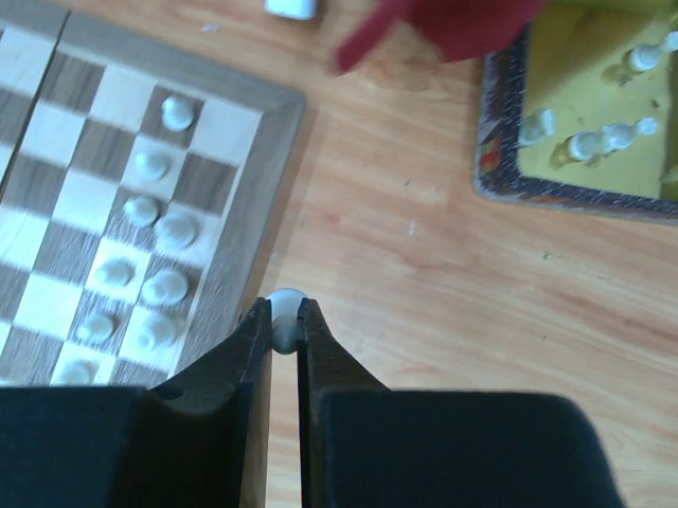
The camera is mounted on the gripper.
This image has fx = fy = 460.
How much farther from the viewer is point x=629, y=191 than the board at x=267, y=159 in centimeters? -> 5.4 cm.
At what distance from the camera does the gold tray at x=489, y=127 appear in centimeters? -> 28.0 cm.
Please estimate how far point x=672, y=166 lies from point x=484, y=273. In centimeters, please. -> 14.7 cm.
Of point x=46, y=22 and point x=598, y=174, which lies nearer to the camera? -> Point x=46, y=22.
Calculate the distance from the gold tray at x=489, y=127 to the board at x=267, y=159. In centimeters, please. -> 13.5 cm.
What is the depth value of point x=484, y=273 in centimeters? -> 30.0 cm.
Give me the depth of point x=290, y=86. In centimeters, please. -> 28.6 cm.
